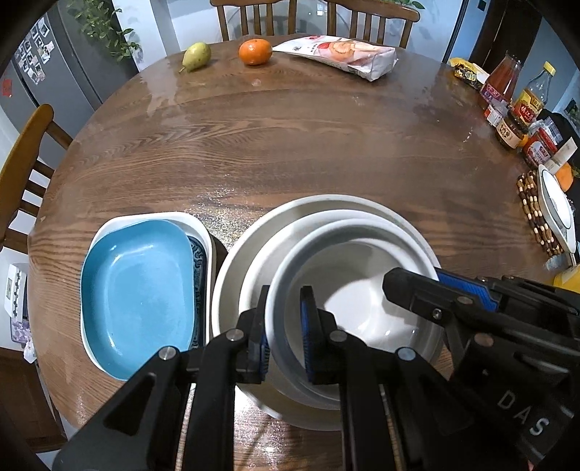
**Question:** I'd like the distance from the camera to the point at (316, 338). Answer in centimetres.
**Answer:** roughly 7.6 centimetres

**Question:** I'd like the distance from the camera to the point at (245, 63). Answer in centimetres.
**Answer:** roughly 30.6 centimetres

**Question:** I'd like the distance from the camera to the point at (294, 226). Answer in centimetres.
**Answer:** roughly 12.0 centimetres

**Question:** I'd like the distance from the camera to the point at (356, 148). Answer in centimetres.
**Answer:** roughly 22.8 centimetres

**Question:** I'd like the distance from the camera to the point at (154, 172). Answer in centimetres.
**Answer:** roughly 22.0 centimetres

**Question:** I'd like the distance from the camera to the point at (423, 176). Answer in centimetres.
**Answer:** roughly 21.5 centimetres

